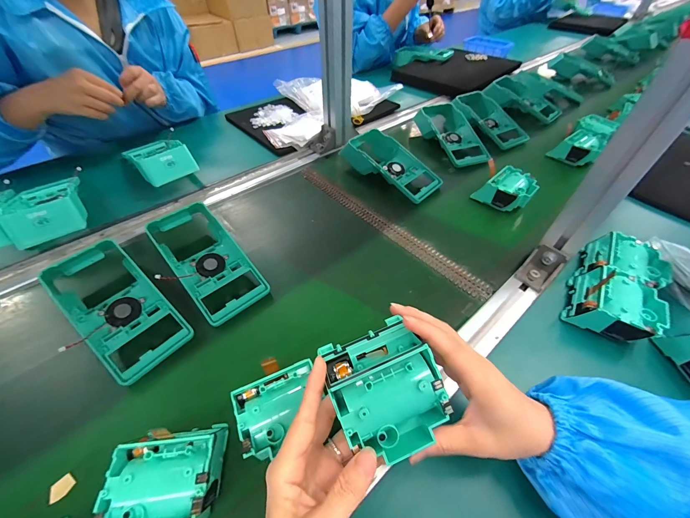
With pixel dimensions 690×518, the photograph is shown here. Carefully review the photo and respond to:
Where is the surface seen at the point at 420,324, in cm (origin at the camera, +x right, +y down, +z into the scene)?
(5.4, 4.7, 21.3)

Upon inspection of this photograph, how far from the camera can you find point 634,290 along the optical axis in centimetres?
33.1

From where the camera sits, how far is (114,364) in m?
0.304

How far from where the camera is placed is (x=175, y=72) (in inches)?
27.69

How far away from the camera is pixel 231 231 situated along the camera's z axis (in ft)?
1.489

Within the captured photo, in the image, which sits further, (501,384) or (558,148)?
(558,148)

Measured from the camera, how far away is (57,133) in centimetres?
62.1

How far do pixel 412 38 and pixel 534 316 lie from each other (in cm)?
107.8

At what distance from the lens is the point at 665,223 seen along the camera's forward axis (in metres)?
0.472

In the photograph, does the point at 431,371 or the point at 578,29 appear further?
the point at 578,29

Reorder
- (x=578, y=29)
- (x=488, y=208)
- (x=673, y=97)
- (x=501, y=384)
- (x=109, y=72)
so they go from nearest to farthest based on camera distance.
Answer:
(x=501, y=384) → (x=673, y=97) → (x=488, y=208) → (x=109, y=72) → (x=578, y=29)

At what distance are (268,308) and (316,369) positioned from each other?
19.3 centimetres

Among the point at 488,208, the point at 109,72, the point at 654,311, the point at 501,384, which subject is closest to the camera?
the point at 501,384

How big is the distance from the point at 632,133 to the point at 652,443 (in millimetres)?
259

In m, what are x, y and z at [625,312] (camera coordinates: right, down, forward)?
(0.291, 0.056, 0.310)

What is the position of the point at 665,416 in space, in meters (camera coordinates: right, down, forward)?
(0.225, 0.111, 0.209)

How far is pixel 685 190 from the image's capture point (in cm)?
49.9

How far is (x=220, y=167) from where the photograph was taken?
812 mm

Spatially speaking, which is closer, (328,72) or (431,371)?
(431,371)

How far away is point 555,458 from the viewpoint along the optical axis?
0.684ft

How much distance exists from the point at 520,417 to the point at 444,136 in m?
0.558

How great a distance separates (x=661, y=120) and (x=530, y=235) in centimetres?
22.6

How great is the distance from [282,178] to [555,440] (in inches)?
20.43
